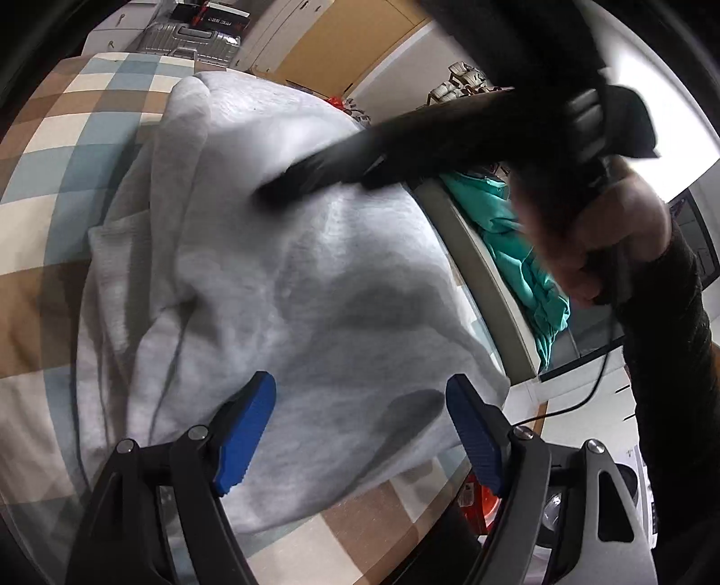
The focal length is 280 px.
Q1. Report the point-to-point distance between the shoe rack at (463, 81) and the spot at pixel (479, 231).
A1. 126.1 centimeters.

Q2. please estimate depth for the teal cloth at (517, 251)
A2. 52.6 centimeters.

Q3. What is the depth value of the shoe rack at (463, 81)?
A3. 107.2 centimeters.

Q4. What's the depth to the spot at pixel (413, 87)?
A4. 156.0 centimeters.

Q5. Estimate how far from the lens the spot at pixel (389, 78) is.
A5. 167.3 centimeters.

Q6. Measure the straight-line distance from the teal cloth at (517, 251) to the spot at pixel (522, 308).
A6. 13.0 centimeters.

